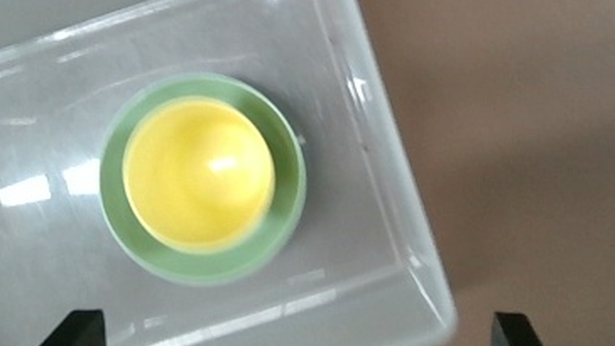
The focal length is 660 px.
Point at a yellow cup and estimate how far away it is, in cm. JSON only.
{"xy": [196, 164], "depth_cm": 36.3}
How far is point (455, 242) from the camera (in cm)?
42.0
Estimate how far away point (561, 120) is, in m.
0.422
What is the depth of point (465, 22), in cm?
42.3
